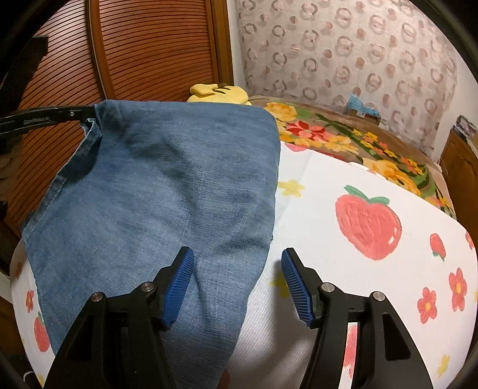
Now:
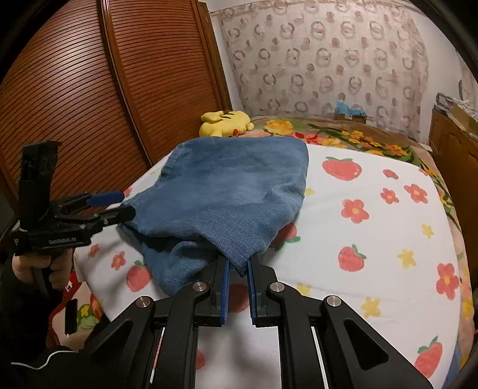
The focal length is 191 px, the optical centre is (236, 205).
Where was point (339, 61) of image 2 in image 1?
[361, 54]
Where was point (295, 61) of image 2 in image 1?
[311, 44]
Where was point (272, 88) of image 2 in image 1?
[281, 69]
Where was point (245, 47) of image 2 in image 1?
[258, 21]
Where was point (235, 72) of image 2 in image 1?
[243, 46]
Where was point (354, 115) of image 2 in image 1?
[367, 113]
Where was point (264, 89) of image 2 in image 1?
[272, 68]
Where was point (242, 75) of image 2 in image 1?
[250, 50]
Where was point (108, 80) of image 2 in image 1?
[82, 42]
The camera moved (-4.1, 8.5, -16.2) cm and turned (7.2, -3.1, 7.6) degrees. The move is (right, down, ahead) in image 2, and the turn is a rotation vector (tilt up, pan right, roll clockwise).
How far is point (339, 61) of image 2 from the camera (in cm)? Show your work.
Match in image 1: (361, 54)
Lens distortion: too large to triangulate
Estimated depth ≈ 112.8 cm
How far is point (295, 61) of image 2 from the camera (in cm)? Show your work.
Match in image 1: (311, 44)
Lens distortion: too large to triangulate
Estimated depth ≈ 134.7 cm
